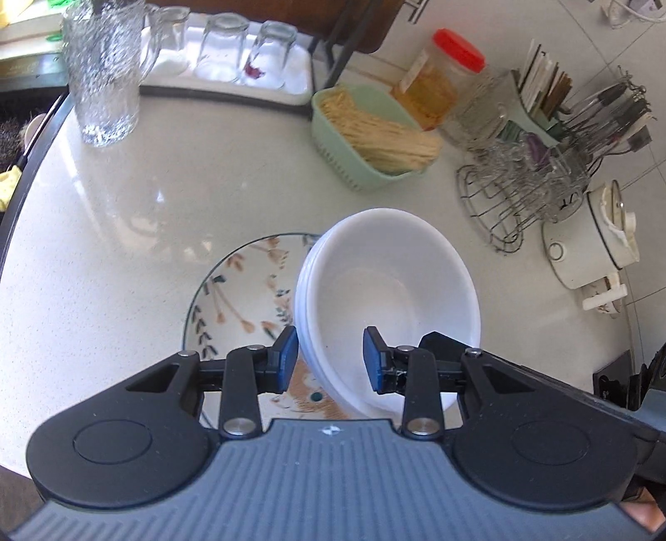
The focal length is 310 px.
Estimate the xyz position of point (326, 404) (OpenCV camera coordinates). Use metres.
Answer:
(-0.005, 0.110, 0.221)

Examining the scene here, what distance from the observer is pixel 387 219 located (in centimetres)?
17.1

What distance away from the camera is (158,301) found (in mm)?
225

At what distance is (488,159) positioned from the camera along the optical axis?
399mm

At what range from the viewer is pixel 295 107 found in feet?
1.189

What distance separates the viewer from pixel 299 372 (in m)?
0.223

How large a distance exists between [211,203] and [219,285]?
0.103 metres

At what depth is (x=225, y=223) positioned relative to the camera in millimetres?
277

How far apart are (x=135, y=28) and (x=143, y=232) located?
0.186m

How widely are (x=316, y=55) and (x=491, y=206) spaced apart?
389 millimetres

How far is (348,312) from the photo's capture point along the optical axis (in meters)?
0.185

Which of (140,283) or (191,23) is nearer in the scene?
(140,283)

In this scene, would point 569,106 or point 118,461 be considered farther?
point 569,106

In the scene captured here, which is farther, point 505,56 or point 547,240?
point 547,240

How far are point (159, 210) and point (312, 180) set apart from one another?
166 millimetres

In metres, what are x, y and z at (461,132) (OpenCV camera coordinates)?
(0.228, -0.227, 0.486)

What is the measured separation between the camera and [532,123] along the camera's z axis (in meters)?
0.424

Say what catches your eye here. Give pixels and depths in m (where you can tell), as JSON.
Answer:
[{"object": "glass pitcher", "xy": [104, 71]}, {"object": "red-lidded jar", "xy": [441, 75], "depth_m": 0.386}, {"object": "white pot", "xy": [591, 246], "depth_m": 0.424}, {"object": "floral plate", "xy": [242, 296], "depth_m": 0.227}]
